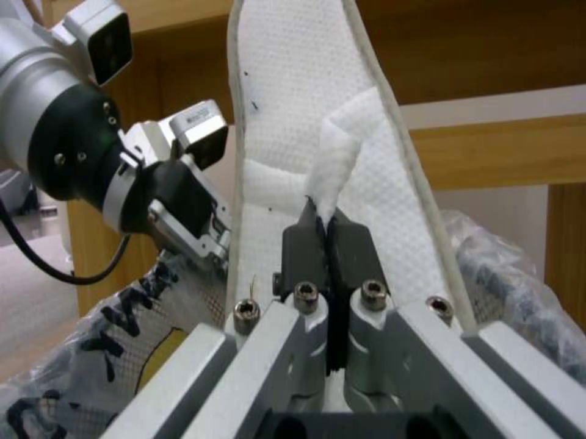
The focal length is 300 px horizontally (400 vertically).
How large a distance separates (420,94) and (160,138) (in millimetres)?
755

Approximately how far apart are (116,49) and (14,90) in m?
0.077

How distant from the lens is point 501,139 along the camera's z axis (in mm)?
530

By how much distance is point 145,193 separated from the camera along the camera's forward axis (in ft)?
0.619

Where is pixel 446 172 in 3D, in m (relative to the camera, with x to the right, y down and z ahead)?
(0.287, -0.066, 0.551)

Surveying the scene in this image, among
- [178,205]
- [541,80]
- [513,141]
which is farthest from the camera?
[541,80]

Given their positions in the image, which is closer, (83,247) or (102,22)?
(102,22)

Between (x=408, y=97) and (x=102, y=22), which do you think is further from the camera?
(x=408, y=97)

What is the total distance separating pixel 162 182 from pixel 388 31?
2.396 feet

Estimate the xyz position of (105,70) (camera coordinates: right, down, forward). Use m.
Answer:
(-0.151, -0.090, 0.237)

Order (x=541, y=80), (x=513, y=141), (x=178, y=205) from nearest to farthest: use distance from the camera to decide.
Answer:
(x=178, y=205)
(x=513, y=141)
(x=541, y=80)

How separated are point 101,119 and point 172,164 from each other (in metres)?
0.056

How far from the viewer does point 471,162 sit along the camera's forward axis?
1.784 ft

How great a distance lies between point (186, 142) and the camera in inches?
8.17

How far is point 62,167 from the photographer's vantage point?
19.1 centimetres

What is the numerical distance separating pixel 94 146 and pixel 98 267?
0.627 metres

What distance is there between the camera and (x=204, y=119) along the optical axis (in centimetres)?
21.9

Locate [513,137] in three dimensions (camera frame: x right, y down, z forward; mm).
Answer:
(395, -111, 526)

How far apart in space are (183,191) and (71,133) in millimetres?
78

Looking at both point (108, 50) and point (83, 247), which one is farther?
point (83, 247)

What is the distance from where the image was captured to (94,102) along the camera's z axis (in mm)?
193

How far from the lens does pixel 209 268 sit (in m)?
0.199

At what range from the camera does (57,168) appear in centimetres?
19.0
